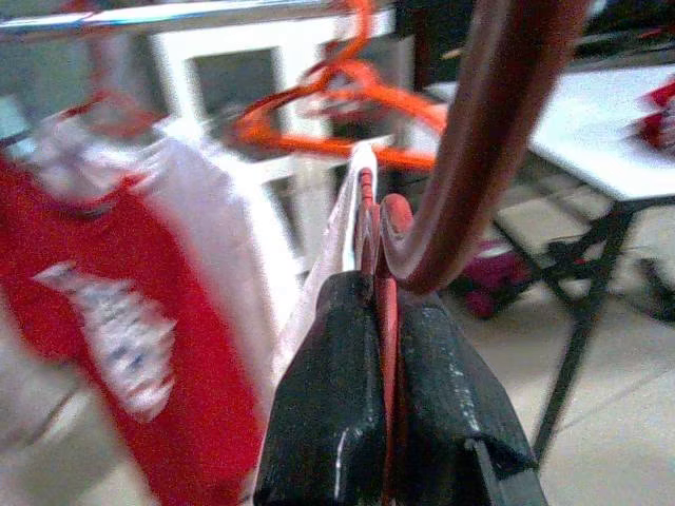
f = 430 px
I want the depth gap: how far behind the point at (x=448, y=329) is the point at (x=47, y=174)? In mm, please. 375 millimeters
In three-dimensional space, how far apart are the point at (x=218, y=185) and the point at (x=164, y=220)? In mm, please. 84 millimeters
Given the point at (x=218, y=185) and the point at (x=114, y=322), return the one closer to the camera. the point at (x=218, y=185)
I'm wondering how far the point at (x=448, y=329) is from the point at (x=432, y=331). In mm, please. 3 millimeters
